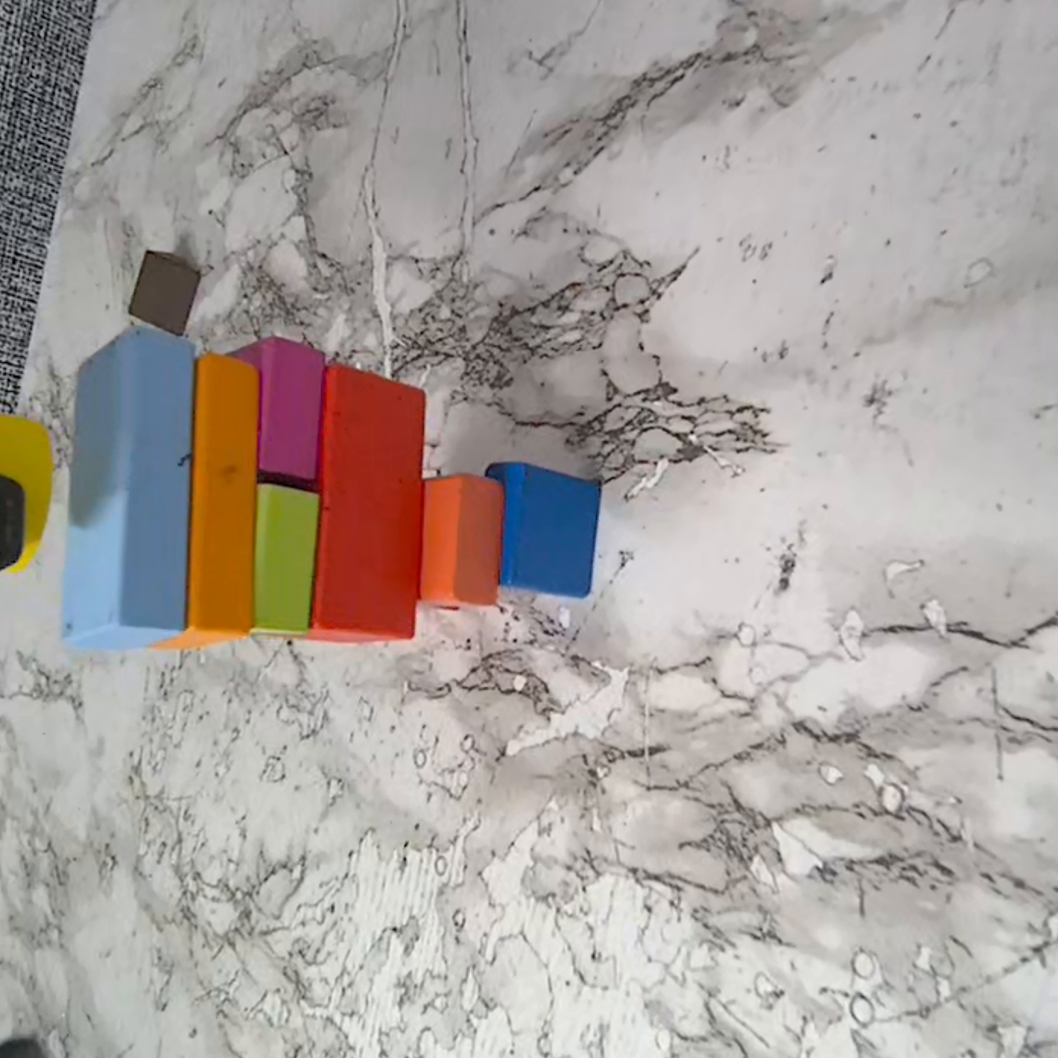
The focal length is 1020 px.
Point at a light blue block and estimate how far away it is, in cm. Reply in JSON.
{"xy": [131, 465], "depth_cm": 20.9}
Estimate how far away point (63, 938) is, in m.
0.473
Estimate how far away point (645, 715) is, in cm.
25.7
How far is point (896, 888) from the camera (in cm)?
20.6
